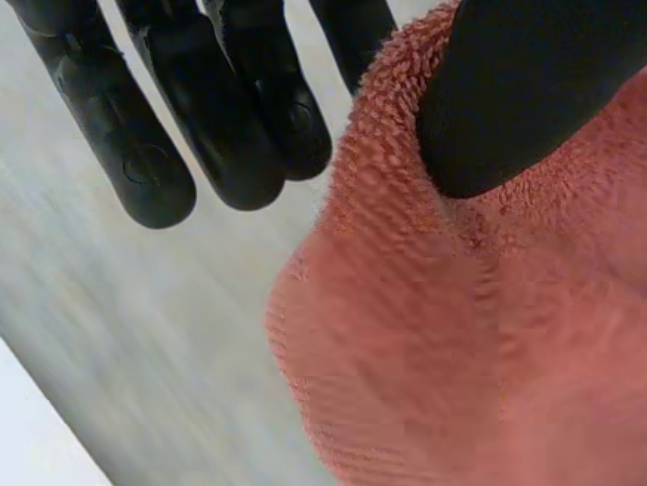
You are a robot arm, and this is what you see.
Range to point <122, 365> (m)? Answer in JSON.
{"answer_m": 0.585}
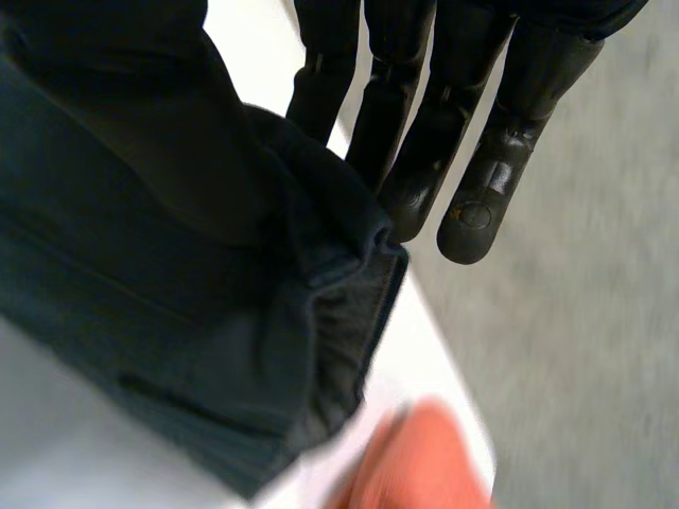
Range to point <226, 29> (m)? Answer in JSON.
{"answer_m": 0.498}
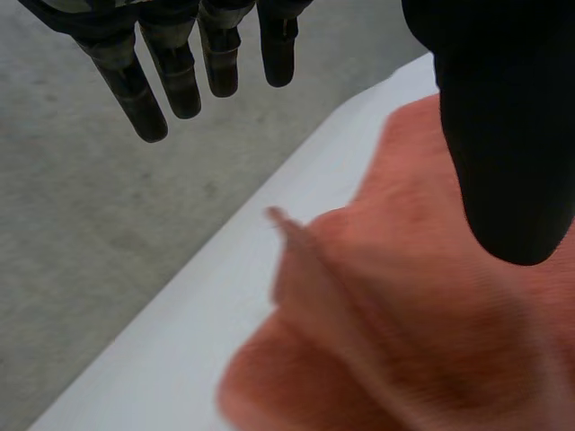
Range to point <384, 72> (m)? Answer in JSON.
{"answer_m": 1.025}
